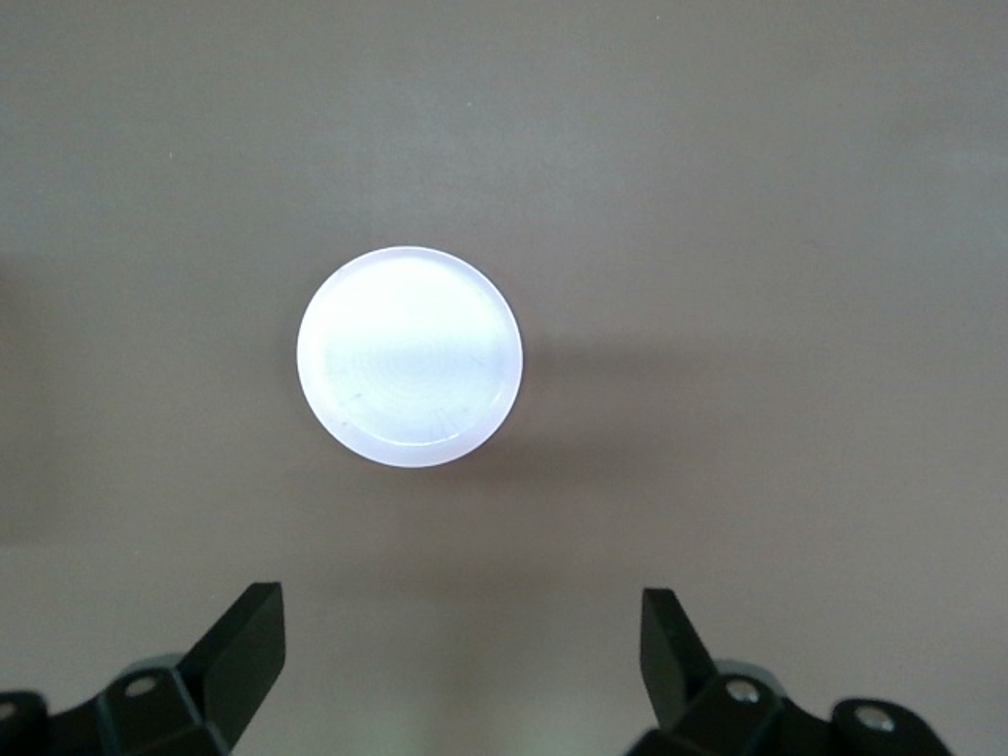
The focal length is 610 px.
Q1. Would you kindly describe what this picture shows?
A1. A round, bright white object sits on a plain greyish-brown surface, with two black gripper jaws visible at the bottom of the view.

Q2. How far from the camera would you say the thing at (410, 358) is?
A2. 0.511 m

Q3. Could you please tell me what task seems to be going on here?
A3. A gripper with open jaws seems to be positioned to approach or pick up a round white object on a plain surface.

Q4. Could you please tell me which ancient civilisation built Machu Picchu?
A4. The Inca

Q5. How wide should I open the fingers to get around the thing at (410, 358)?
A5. 0.186 m

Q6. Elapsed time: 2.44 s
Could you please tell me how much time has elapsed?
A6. The elapsed time is 2.44 seconds.

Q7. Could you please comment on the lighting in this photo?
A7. The lighting is uneven, with soft shadows across the surface and a very bright, nearly overexposed area on the round object.

